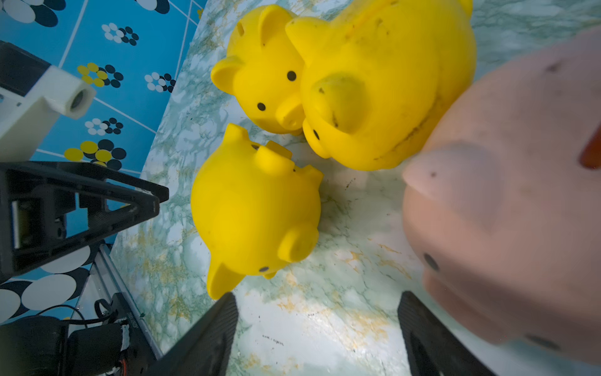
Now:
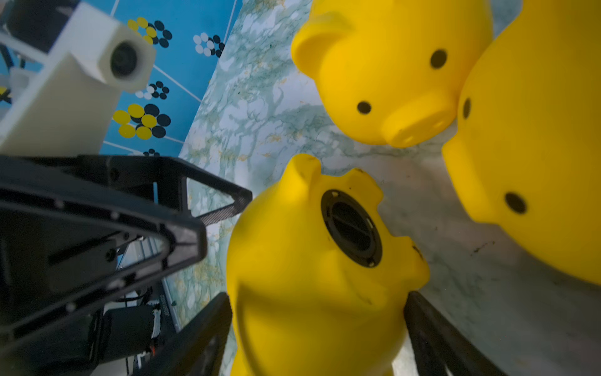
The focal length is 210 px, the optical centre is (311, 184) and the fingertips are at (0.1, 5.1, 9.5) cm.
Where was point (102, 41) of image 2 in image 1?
[69, 91]
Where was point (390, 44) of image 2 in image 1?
[264, 70]
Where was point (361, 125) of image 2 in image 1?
[264, 118]
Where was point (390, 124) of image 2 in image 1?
[278, 114]
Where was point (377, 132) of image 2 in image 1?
[275, 121]
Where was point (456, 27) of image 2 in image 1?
[295, 59]
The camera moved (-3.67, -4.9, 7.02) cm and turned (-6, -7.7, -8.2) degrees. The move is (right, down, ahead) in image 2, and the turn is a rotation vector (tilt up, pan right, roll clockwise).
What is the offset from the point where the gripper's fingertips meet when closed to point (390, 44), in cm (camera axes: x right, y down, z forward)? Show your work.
Same point in image 1: (264, 70)
Lens distortion: small
Without the rotation = (264, 70) rotated by (6, 7.7, 8.2) degrees = (310, 38)
Shift in x = 310 − 390 = -80 px
Pixels from centre = 310 − 311 = -1 px
Depth = (focal length × move right − pixels from centre × move ahead) ÷ shift = (210 × (-3.67) − (-1) × 7.02) ÷ (-80) = (-770.7 − (-7.02)) ÷ (-80) = -763.68 ÷ (-80) = 9.5 cm
Right of the camera ≈ 3.5 cm
Down from the camera ≈ -5.9 cm
From the fingertips = (right, down, depth) − fingertips = (3.5, -5.9, 9.5) − (0.1, 5.1, 9.5) = (3.4, -11.0, 0.0) cm
Would the fingertips close on that exact spot? no
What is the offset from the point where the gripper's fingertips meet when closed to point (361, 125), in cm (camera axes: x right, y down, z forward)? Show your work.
Same point in image 1: (264, 118)
Lens distortion: small
Without the rotation = (264, 118) rotated by (6, 7.7, 8.2) degrees = (303, 90)
Shift in x = 303 − 361 = -58 px
Pixels from centre = 303 − 311 = -8 px
Depth = (focal length × move right − pixels from centre × move ahead) ÷ shift = (210 × (-3.67) − (-8) × 7.02) ÷ (-58) = (-770.7 − (-56.16)) ÷ (-58) = -714.54 ÷ (-58) = 12.3 cm
Right of the camera ≈ 2.9 cm
Down from the camera ≈ -3.2 cm
From the fingertips = (right, down, depth) − fingertips = (2.9, -3.2, 12.3) − (0.1, 5.1, 9.5) = (2.8, -8.3, 2.8) cm
Would the fingertips close on that exact spot? no
